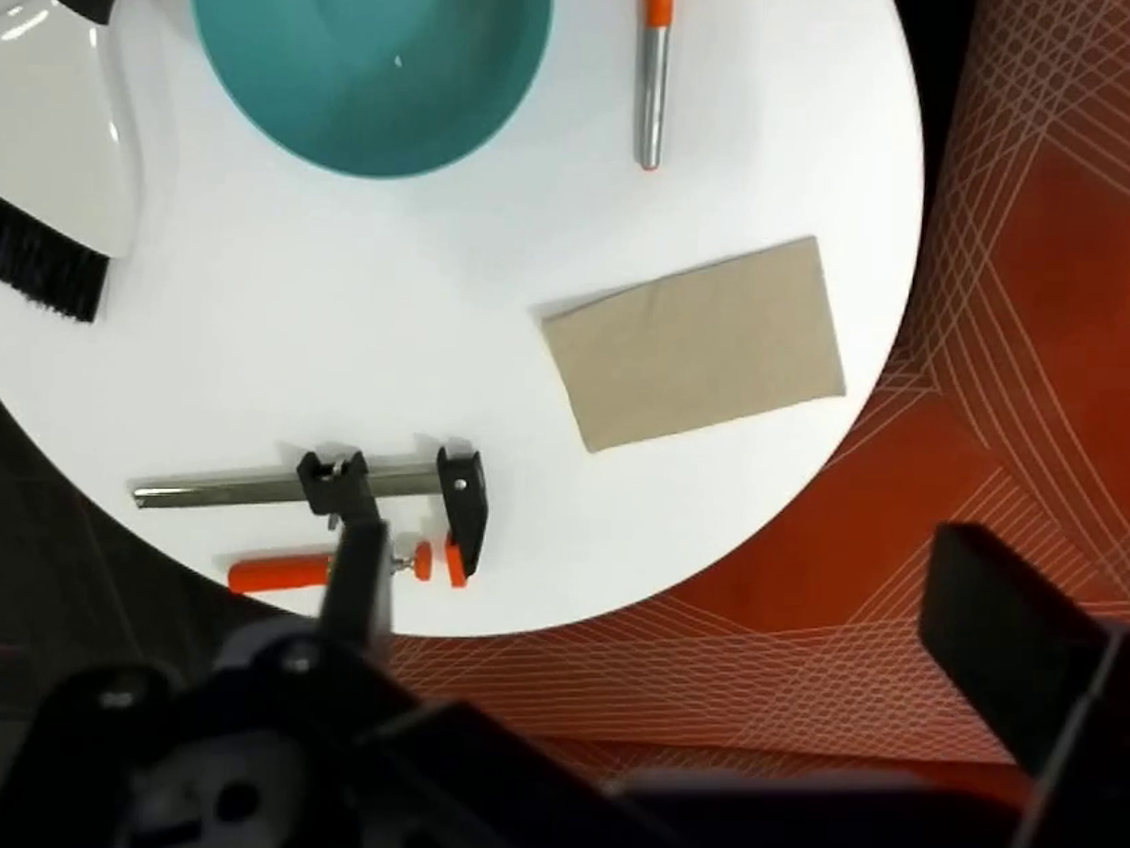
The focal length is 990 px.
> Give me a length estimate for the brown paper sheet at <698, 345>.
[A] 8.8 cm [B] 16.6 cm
[B] 16.6 cm
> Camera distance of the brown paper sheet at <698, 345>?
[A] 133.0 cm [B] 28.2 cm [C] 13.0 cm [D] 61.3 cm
[D] 61.3 cm
